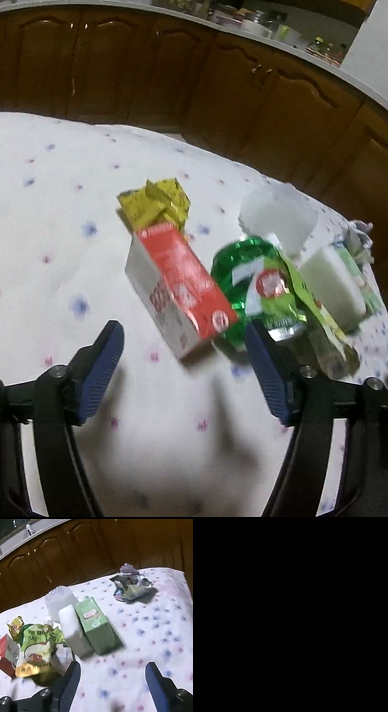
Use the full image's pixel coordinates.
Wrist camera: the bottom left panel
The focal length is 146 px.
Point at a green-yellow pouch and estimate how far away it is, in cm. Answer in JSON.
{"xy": [35, 651], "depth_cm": 18.9}
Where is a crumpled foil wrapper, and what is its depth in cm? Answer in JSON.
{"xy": [132, 587], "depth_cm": 24.5}
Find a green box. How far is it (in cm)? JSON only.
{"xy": [97, 625], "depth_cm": 18.3}
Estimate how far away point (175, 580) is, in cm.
29.4
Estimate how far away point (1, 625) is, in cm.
43.0
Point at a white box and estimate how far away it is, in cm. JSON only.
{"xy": [73, 630], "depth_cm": 18.8}
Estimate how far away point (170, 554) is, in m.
0.679
